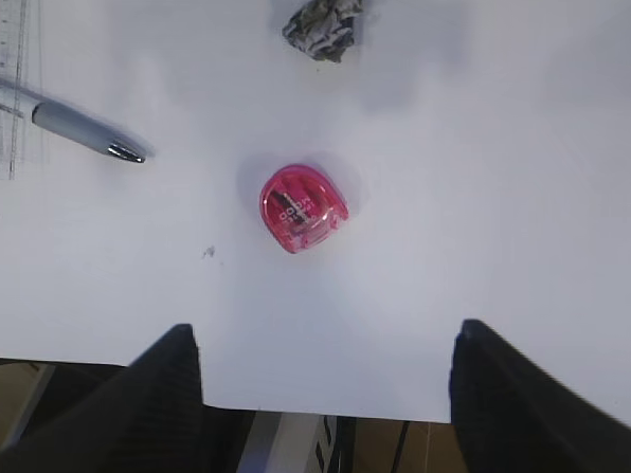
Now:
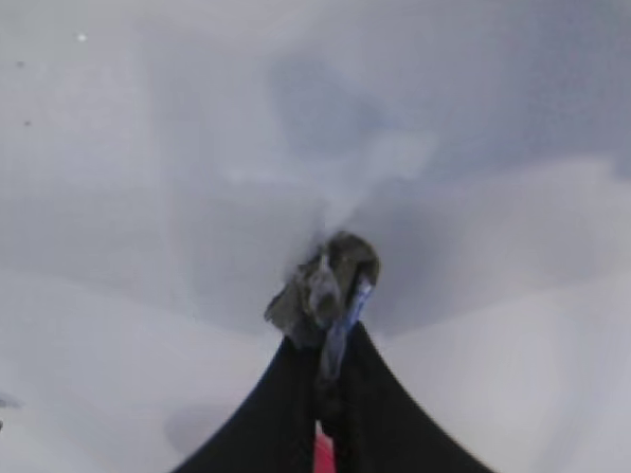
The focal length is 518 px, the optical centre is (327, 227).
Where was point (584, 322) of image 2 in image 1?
[467, 74]
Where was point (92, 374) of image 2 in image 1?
[208, 120]
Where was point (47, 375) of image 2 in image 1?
[183, 122]
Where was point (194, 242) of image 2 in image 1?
[278, 20]
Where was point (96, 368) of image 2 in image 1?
[211, 116]
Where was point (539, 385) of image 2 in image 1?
[452, 127]
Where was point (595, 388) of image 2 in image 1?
[483, 129]
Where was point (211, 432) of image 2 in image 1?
[265, 177]
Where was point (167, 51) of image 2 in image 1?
out of view
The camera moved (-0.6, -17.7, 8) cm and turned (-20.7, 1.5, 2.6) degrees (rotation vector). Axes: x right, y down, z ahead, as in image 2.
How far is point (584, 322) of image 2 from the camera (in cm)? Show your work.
Same point in image 1: (467, 74)
Lens distortion: small
Without the rotation = (467, 74) rotated by (20.7, -1.5, -2.6) degrees = (466, -171)
Parallax in y = -171 - 322 = -493 px
Pixels from centre = -171 - 227 = -398 px
Depth = (focal length * move down - pixels from centre * move ahead) / parallax = (518 * (-17.7) - (-398) * 8) / (-493) = (-9168.6 - (-3184)) / (-493) = -5984.6 / (-493) = 12.1 cm
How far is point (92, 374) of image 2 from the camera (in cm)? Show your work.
Same point in image 1: (208, 120)
Lens distortion: small
Without the rotation = (208, 120) rotated by (20.7, -1.5, -2.6) degrees = (163, -96)
Parallax in y = -96 - 374 = -470 px
Pixels from centre = -96 - 227 = -323 px
Depth = (focal length * move down - pixels from centre * move ahead) / parallax = (518 * (-17.7) - (-323) * 8) / (-470) = (-9168.6 - (-2584)) / (-470) = -6584.6 / (-470) = 14.0 cm
